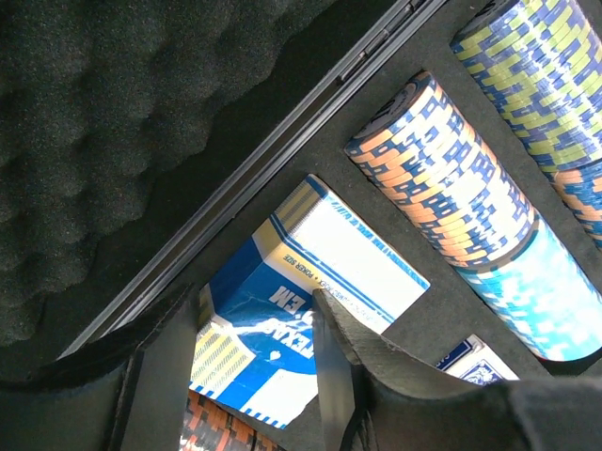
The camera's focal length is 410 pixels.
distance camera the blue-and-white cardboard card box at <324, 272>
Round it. 14 centimeters
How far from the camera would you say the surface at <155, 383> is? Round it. 9 centimeters
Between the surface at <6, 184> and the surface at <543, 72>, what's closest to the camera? the surface at <6, 184>
